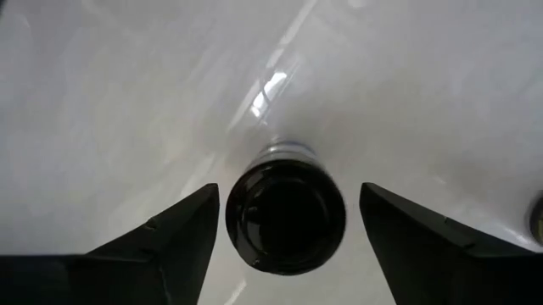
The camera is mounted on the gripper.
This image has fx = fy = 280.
Question: Depth reading at the black lid at (284, 216) (meters)?
Answer: about 0.096 m

Question: Tell me how far into the scene the point at (40, 31) sits, measured from the camera. Report lengths in meters.
Answer: about 0.206 m

Question: distance the black lid at (284, 216) and the point at (238, 283)
Report lengths in meters.
Answer: about 0.154 m

Question: How far away from the viewer does the point at (314, 82) sit (meters)?
Answer: about 0.195 m

Question: The point at (238, 283) closer than 0.1 m to the lens? Return a boolean.
Answer: false

